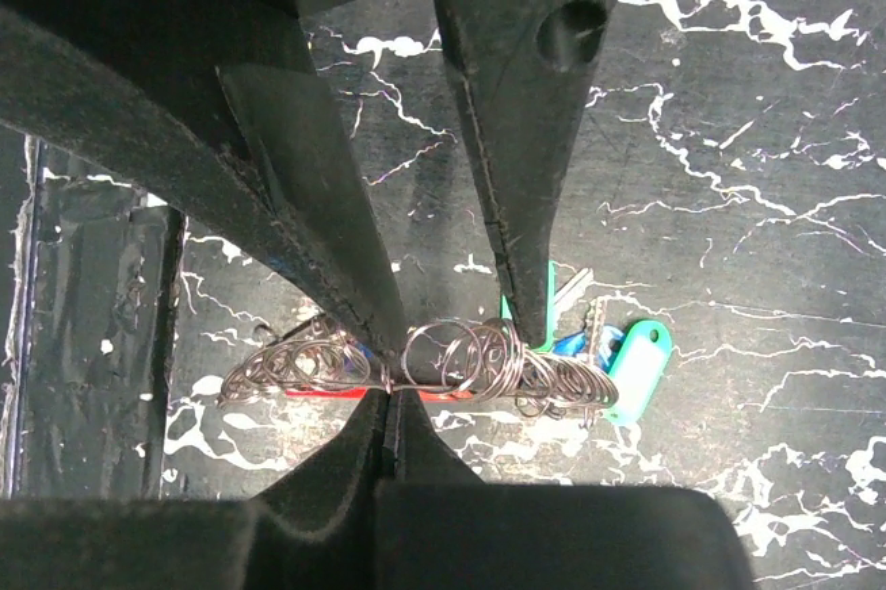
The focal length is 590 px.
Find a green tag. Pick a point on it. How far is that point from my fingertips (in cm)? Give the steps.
Where the fingertips would meet: at (390, 400), depth ≈ 14.9 cm
Green tag: at (645, 351), depth ≈ 25.1 cm
Ahead = object depth - fingertip depth = 25.1 - 14.9 = 10.2 cm
Right of the fingertips ≈ 10.4 cm
Down from the fingertips ≈ -0.9 cm
Distance = sqrt(ahead^2 + right^2 + down^2) = sqrt(10.2^2 + 10.4^2 + (-0.9)^2) = 14.6 cm
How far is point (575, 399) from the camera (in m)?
0.193
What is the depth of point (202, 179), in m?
0.081
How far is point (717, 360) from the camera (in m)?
0.258
